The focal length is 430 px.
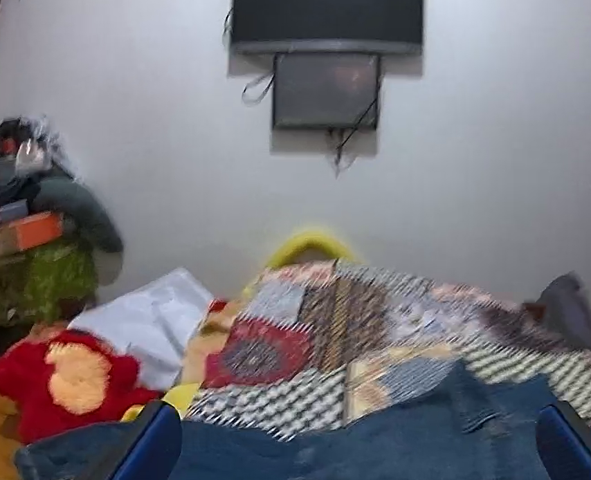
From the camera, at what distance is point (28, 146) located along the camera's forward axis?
150.6 centimetres

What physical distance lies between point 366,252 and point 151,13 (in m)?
1.40

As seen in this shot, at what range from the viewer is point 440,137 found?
159.4 centimetres

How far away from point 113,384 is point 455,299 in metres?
0.81

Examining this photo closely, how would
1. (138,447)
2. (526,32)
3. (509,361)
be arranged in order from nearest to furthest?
(138,447)
(509,361)
(526,32)

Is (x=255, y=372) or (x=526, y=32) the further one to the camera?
(x=526, y=32)

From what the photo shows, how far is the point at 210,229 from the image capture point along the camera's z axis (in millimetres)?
1772

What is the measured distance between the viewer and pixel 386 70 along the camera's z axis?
1.55m

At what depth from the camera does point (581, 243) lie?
161.8 cm

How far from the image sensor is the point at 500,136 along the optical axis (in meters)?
1.56

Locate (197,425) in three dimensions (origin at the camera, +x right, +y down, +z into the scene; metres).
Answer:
(-0.144, 0.253, 0.540)

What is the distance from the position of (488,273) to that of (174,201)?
4.555 feet

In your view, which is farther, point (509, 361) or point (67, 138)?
point (67, 138)

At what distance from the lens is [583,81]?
145.4 cm

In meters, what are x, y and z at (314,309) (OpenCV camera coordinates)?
(0.040, 0.148, 0.897)

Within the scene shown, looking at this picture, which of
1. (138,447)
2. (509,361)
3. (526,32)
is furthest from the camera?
(526,32)

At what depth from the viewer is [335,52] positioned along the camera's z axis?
149.6 cm

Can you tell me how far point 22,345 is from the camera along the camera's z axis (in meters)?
0.65

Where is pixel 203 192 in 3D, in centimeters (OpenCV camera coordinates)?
(-38.4, -20.0, 173.9)

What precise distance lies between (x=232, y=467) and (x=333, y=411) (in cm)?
17.9

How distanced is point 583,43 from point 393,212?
1.18m

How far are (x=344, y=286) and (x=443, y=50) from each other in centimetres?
112.4

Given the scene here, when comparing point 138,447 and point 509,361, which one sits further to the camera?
point 509,361
